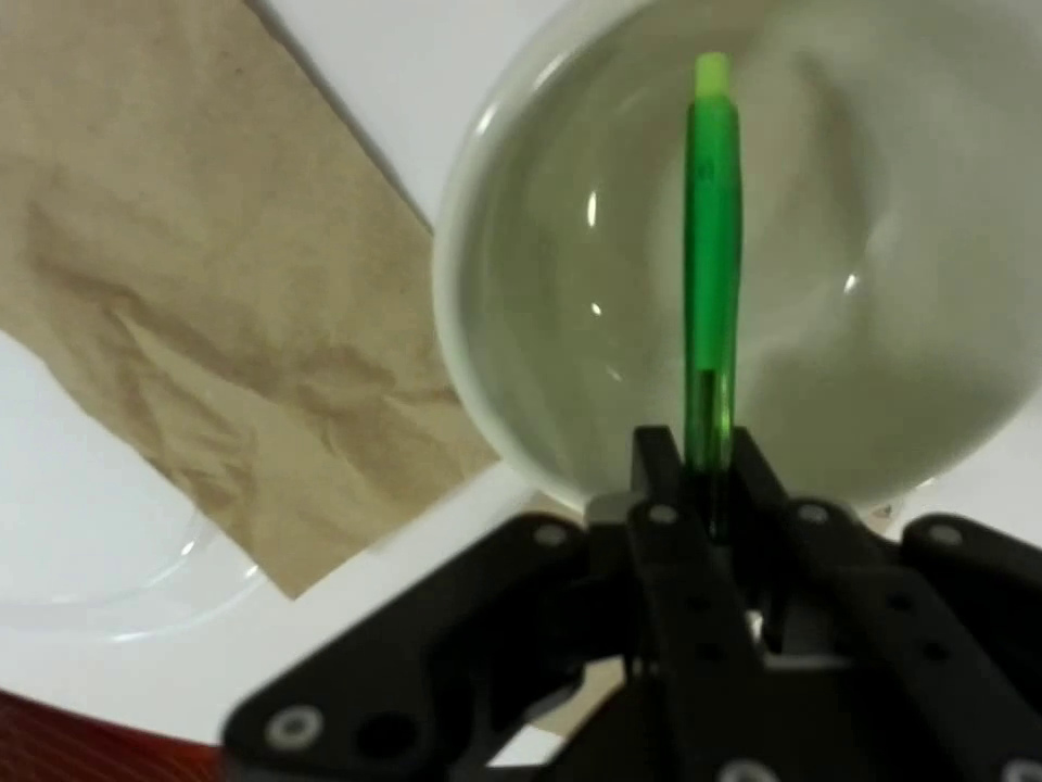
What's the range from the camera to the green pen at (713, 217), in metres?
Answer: 0.149 metres.
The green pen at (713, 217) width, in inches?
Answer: 0.4 inches.
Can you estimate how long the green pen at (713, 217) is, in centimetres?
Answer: 8.1 centimetres.
